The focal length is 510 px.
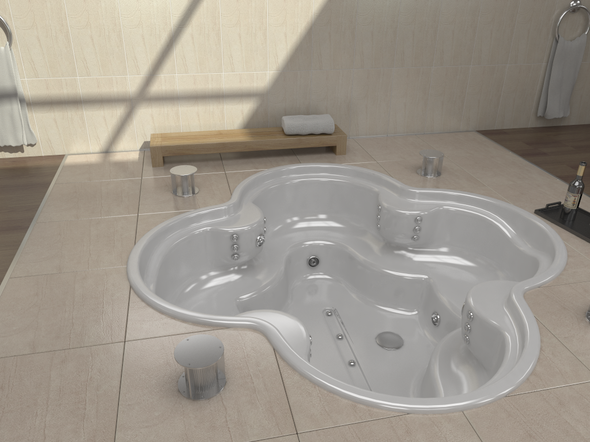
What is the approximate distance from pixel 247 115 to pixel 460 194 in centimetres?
155

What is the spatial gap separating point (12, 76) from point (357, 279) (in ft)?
7.87

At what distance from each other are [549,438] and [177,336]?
121 cm

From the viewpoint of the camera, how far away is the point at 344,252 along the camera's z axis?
3174 mm

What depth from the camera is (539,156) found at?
11.5ft

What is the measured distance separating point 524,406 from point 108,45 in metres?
2.96

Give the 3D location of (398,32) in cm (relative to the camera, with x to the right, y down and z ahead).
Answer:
(71, -130, 353)

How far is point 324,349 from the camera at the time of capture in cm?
269

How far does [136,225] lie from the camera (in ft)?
8.32

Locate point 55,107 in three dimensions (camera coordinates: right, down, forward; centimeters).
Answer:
(-153, -72, 326)

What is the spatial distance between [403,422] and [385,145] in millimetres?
2487

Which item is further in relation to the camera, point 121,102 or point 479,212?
point 121,102

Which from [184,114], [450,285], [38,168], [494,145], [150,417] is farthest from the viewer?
[494,145]

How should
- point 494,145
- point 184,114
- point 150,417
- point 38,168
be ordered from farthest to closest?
point 494,145, point 184,114, point 38,168, point 150,417

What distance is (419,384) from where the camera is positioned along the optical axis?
8.06 feet

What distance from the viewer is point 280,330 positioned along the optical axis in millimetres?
1916

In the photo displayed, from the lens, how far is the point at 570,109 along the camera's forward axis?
13.5 ft

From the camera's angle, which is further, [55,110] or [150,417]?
[55,110]

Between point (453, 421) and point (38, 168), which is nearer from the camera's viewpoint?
point (453, 421)

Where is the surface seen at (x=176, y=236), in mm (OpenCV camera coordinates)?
(-589, 76, 2543)

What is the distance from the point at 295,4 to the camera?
10.8ft

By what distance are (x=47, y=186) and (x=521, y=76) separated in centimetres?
342

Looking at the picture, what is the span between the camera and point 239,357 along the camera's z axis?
1.71 metres
